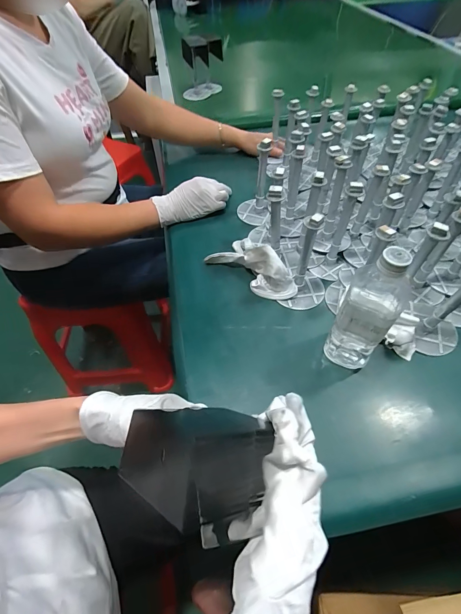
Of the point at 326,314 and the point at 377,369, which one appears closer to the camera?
the point at 377,369

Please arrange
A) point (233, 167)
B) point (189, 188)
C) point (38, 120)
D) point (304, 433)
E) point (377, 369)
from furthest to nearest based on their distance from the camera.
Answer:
point (233, 167)
point (189, 188)
point (38, 120)
point (377, 369)
point (304, 433)

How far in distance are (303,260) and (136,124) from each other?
0.655 metres

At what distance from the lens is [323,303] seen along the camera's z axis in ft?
1.781

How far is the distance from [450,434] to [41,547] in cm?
51.2

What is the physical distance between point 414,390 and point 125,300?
25.77 inches

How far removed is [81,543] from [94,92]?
74.3cm

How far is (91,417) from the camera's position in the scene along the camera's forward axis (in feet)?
1.052

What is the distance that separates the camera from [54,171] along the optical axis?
57.7 centimetres

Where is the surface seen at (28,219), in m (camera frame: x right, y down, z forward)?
(-0.338, -0.147, 0.526)

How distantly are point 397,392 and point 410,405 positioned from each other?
0.021 m

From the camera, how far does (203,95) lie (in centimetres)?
113.3

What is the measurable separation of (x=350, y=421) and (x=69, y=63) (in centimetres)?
77.0

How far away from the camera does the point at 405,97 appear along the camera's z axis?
2.323 feet

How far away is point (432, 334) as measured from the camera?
19.40 inches

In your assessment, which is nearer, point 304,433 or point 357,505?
point 304,433

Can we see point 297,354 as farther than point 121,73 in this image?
No

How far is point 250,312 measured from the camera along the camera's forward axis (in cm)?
53.3

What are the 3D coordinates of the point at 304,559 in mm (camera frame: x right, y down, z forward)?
(47, 160, 200)

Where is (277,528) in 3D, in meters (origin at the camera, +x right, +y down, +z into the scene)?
(0.031, 0.147, 0.209)

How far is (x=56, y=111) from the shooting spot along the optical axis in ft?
1.746

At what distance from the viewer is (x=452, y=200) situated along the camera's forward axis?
1.586 feet

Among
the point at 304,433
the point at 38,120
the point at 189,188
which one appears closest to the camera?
the point at 304,433
